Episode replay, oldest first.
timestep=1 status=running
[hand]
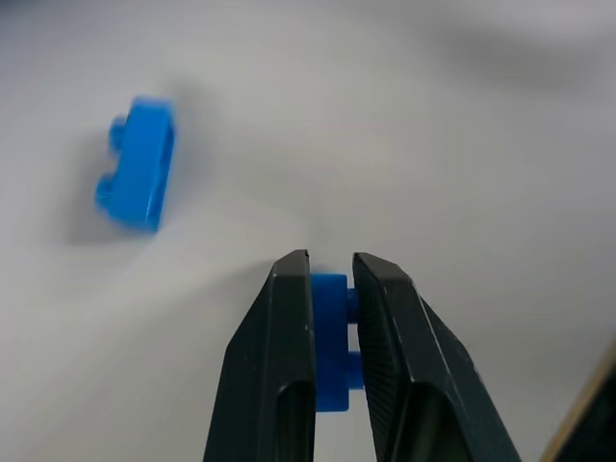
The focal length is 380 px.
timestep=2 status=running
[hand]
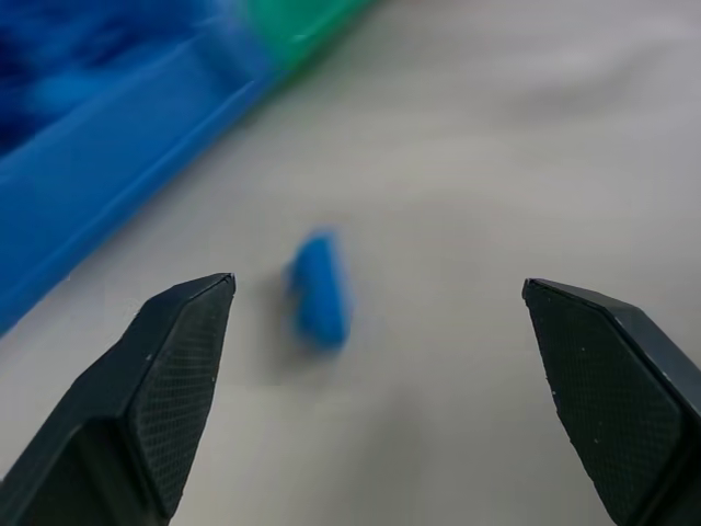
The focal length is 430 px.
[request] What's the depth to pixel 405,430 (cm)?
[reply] 10.8
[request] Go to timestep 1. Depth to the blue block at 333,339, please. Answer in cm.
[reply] 8.8
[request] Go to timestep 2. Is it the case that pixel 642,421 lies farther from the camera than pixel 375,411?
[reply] No.
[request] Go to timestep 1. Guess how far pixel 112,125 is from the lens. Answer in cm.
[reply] 10.8
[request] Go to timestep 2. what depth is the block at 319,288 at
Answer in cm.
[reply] 13.2
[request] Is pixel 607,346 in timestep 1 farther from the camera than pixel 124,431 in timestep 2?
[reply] Yes.
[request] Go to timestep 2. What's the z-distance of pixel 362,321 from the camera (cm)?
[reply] 13.2
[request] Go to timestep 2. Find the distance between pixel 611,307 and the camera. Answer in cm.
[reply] 7.4
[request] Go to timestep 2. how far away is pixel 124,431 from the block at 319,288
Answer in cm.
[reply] 8.1
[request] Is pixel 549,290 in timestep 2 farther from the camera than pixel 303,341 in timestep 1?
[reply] Yes.
